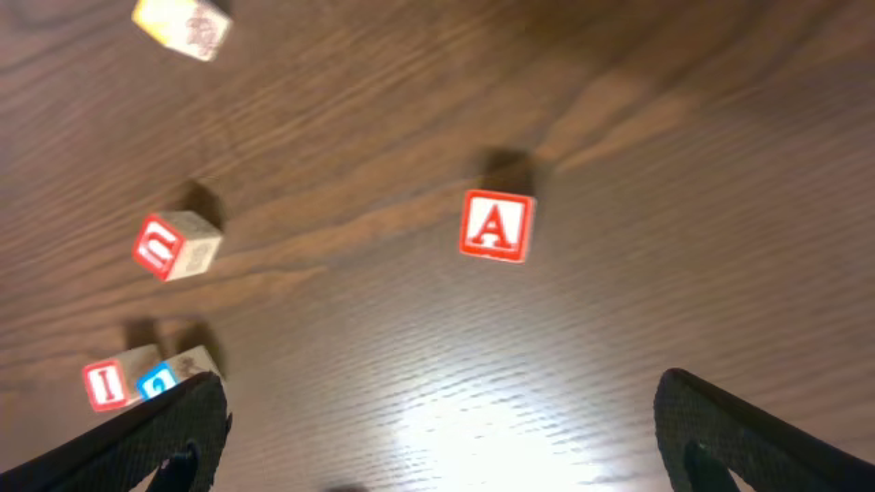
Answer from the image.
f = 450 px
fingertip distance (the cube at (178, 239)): 21 centimetres
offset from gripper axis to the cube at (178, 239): left by 15 centimetres / down by 3 centimetres
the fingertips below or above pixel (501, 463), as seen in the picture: above
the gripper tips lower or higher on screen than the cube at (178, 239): lower
